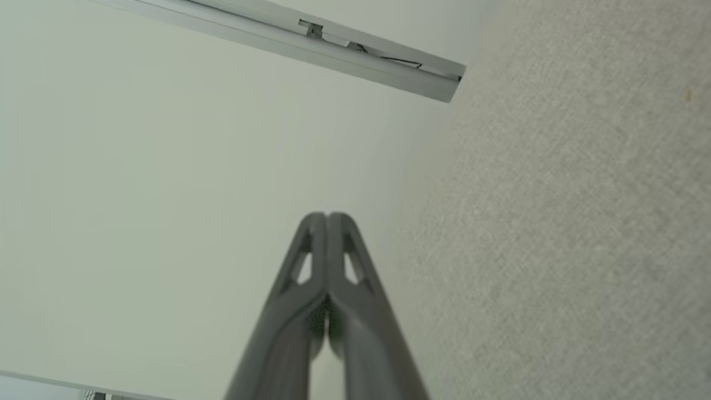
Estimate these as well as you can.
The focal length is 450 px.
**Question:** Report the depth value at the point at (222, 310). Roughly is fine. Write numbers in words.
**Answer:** nine hundred eighty-seven millimetres

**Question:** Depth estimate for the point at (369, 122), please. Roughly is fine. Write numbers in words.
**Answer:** seven hundred forty-one millimetres

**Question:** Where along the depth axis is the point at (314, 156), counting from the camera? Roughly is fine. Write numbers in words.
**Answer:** seven hundred seventy-two millimetres

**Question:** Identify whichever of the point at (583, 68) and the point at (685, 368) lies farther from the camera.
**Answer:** the point at (583, 68)

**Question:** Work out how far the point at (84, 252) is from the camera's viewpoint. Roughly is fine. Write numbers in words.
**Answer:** eight hundred sixty-two millimetres

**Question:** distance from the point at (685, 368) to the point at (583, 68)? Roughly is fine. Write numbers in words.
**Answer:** one hundred forty-six millimetres

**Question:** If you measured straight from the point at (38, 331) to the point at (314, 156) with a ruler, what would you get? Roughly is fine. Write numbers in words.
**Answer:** eight hundred millimetres

